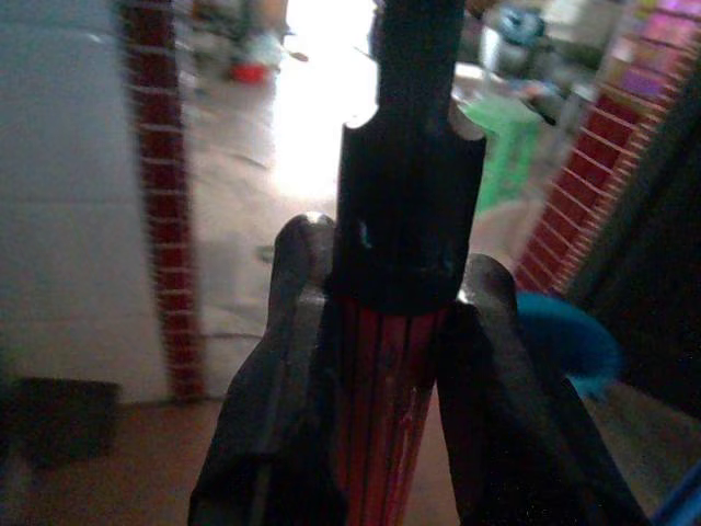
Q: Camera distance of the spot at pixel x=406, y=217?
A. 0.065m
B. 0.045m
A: A.
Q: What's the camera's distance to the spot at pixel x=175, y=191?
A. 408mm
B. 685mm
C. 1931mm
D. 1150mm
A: B.
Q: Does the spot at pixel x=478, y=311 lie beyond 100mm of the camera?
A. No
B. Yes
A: A.
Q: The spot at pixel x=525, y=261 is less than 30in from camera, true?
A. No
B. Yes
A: A.
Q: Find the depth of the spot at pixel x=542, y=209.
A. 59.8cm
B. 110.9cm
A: B.
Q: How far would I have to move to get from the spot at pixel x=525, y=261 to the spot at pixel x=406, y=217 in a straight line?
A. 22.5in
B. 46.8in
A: B.
